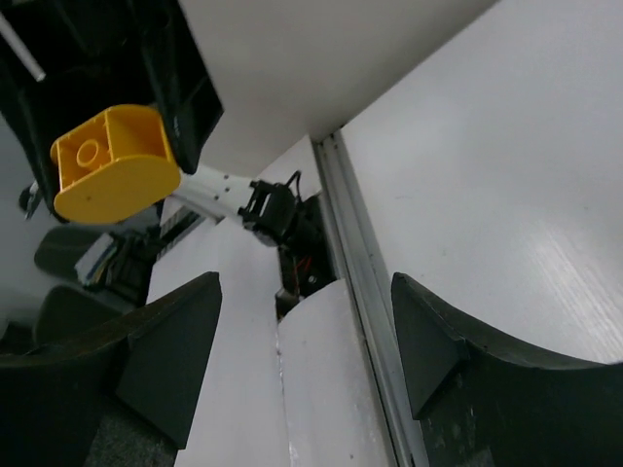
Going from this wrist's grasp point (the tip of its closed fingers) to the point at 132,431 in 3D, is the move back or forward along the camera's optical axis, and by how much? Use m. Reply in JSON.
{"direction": "back", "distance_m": 0.069}

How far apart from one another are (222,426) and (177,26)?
592 millimetres

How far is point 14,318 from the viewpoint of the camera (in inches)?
99.20

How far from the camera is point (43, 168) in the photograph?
187mm

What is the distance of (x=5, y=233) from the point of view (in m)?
2.43

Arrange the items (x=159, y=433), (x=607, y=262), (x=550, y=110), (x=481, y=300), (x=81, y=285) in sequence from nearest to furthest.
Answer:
1. (x=159, y=433)
2. (x=607, y=262)
3. (x=481, y=300)
4. (x=550, y=110)
5. (x=81, y=285)

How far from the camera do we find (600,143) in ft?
1.39

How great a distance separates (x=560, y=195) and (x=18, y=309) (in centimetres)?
316.4

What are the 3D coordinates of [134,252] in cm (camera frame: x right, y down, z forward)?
(-138.1, 16.2, 283.4)

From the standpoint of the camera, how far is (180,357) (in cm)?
10.6

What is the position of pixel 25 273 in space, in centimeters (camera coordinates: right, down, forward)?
(-197.7, 29.0, 253.6)

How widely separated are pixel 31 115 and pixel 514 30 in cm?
65.6

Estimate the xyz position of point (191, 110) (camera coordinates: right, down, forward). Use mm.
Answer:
(-72, -67, 212)

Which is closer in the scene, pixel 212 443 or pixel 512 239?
pixel 512 239

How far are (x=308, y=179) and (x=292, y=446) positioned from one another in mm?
469

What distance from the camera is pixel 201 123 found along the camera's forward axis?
0.23m

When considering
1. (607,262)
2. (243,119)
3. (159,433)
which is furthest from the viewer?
(243,119)

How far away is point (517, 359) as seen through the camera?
66mm

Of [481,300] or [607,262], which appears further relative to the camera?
[481,300]

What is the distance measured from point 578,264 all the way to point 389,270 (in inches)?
8.94

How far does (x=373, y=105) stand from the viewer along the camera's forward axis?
750mm

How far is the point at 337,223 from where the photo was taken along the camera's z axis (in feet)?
2.17

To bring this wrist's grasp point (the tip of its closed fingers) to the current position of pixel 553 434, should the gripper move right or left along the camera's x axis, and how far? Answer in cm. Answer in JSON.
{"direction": "right", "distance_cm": 3.7}

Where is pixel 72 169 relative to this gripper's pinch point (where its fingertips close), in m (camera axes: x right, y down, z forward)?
(-0.112, -0.048, 0.031)

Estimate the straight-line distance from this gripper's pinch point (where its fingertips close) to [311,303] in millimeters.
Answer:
459

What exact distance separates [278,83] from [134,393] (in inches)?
30.03

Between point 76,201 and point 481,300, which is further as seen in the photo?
point 481,300
